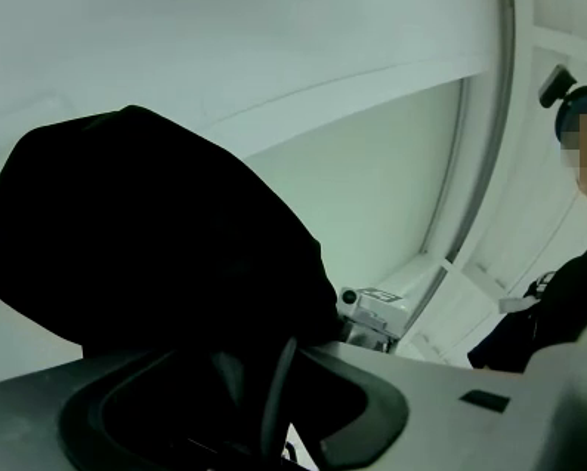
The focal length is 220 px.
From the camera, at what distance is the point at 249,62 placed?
34.8 centimetres

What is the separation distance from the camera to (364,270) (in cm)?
163.3

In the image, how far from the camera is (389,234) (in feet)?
5.011

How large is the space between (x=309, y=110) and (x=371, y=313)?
1.429ft

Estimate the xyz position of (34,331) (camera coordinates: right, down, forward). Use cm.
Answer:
(-71.6, 30.2, 33.9)

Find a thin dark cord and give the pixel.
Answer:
(278, 400)

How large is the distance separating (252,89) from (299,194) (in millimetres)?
485

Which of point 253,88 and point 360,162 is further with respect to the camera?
point 360,162

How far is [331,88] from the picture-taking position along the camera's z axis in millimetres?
483

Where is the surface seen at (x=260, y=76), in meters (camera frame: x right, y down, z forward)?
(-0.046, -0.308, 0.377)

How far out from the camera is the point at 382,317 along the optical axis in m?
0.259

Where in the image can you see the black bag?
(145, 239)

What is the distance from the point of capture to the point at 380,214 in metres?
1.287

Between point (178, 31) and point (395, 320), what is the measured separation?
1.681ft

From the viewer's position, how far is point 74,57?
0.556ft

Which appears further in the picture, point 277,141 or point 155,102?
point 277,141

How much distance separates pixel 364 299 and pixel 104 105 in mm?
481

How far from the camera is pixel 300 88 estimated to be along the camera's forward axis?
440mm

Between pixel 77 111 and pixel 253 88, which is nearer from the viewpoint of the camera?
pixel 77 111
